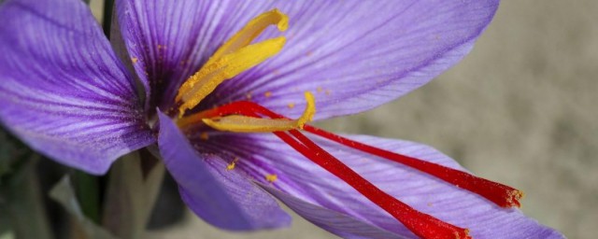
Depth-wise, of the delicate veined petal at column 216, row 186 and the red stigma thread at column 420, row 165, the nearer is the delicate veined petal.
